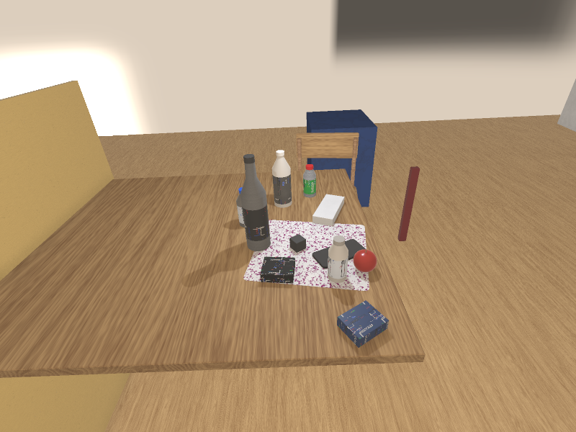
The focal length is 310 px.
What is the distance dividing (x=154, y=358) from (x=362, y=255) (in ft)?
1.837

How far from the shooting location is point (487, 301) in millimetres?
1873

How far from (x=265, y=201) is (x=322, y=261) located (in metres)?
0.243

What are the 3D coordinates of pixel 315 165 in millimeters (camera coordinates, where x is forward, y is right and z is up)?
(2654, 239, 438)

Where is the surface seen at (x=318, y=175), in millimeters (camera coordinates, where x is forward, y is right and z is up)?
(1433, 143, 190)

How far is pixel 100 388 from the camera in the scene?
52.56 inches

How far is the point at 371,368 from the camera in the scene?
1544mm

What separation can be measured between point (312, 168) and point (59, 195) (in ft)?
3.131

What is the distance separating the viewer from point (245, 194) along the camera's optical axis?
87.1cm

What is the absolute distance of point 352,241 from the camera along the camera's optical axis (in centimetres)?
97.5

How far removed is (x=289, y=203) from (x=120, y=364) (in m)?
0.748

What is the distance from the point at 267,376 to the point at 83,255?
3.371ft

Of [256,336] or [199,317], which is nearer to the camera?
[256,336]

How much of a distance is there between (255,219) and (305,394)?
100.7cm

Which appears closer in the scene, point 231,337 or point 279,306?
point 231,337

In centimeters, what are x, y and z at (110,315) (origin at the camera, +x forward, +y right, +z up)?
(77.4, -44.7, -24.9)

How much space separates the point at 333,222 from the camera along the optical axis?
41.85 inches

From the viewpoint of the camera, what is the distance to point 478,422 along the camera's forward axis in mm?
1318

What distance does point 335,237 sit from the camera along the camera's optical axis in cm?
79.4

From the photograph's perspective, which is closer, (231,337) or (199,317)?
(231,337)

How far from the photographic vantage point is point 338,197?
1.180 m
